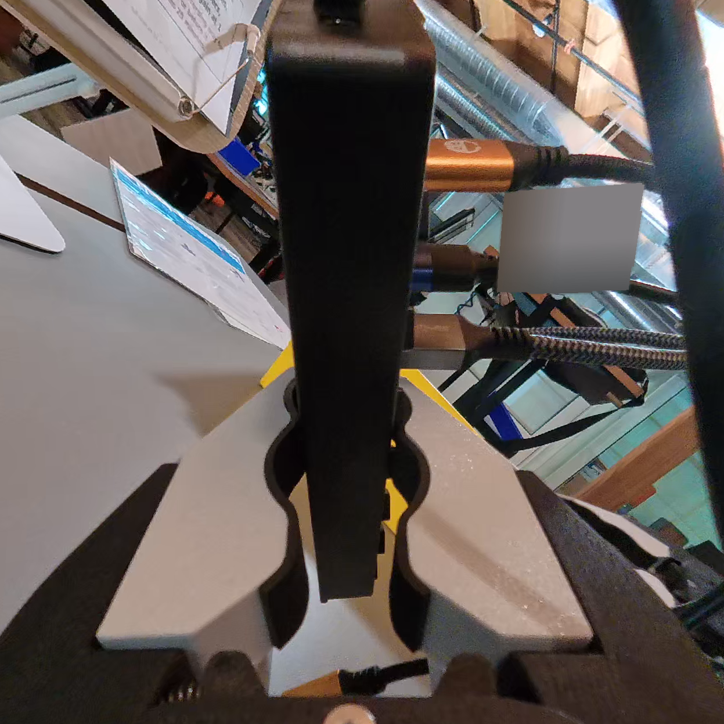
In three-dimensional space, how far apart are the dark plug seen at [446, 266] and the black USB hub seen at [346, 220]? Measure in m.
About 0.038 meters.
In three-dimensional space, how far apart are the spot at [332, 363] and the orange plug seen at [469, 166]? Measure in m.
About 0.045 meters.
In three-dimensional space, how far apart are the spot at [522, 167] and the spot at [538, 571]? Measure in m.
About 0.075 meters.
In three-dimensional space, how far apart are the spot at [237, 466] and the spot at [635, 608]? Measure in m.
About 0.071 meters.
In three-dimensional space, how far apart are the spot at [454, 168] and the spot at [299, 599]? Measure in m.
About 0.082 meters.
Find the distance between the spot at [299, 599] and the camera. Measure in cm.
About 7.3 centimeters.
